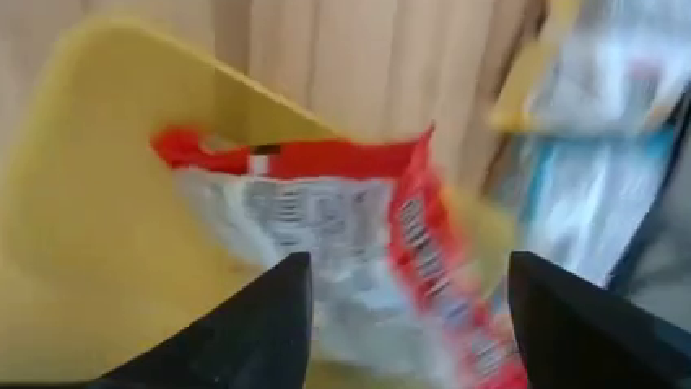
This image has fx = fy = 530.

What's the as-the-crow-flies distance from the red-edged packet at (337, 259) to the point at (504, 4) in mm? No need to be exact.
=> 166 mm
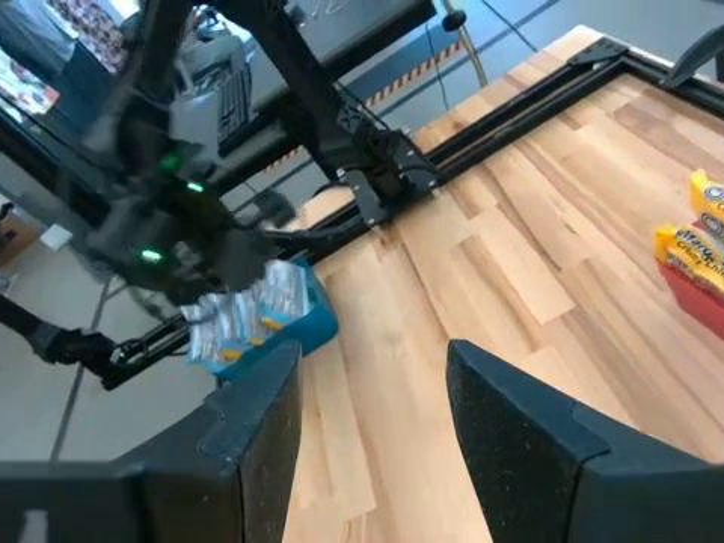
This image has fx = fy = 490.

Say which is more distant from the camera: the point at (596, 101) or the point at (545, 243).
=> the point at (596, 101)
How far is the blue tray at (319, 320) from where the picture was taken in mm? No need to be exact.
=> 644 mm
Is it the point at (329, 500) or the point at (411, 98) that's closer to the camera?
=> the point at (329, 500)
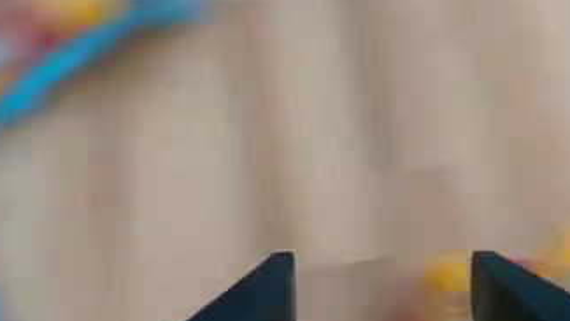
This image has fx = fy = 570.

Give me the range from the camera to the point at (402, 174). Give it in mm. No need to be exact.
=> 318 mm
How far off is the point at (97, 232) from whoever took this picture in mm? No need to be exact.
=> 300 mm
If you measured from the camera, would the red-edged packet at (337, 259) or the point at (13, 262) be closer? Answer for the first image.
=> the red-edged packet at (337, 259)
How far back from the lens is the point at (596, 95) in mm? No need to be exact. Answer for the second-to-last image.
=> 720 mm
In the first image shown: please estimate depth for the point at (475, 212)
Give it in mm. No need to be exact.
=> 277 mm
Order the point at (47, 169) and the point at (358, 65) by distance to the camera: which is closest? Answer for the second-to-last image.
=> the point at (47, 169)
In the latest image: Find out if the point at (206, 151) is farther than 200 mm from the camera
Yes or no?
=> yes
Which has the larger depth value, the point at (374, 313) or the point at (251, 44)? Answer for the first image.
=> the point at (251, 44)
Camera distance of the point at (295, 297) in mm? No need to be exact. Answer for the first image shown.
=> 87 mm
